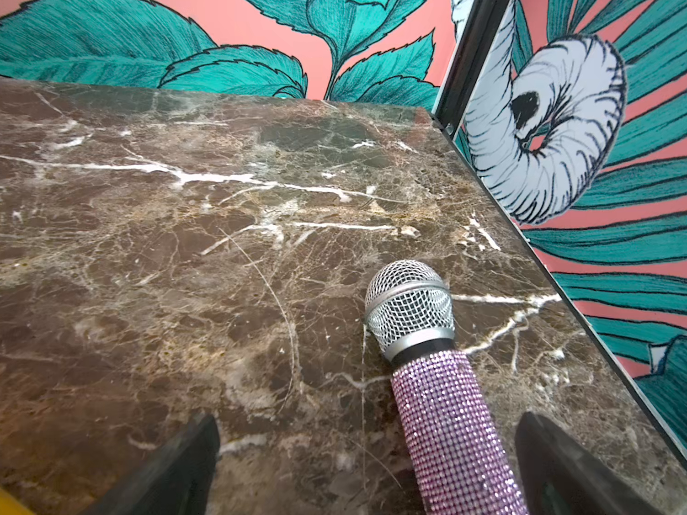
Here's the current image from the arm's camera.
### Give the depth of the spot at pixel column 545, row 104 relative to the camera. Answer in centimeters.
32.2 centimeters

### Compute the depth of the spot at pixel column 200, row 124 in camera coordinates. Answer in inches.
12.3 inches

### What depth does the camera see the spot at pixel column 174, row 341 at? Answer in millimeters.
176 millimeters

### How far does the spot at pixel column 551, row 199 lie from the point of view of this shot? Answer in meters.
0.321 meters

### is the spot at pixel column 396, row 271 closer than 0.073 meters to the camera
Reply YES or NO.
NO

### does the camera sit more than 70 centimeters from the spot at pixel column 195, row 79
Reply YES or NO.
NO

